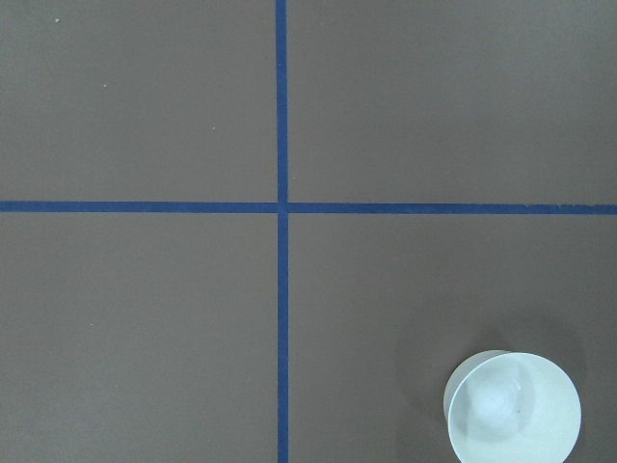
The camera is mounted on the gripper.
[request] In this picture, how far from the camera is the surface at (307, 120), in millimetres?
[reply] About 411 millimetres.
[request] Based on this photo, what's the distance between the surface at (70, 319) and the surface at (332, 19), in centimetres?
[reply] About 36.1 centimetres.
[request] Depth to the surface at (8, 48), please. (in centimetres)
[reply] About 39.0 centimetres.
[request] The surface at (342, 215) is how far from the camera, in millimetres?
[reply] About 418 millimetres.
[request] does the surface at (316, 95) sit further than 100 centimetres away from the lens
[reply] No.
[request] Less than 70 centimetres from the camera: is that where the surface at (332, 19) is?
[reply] Yes.
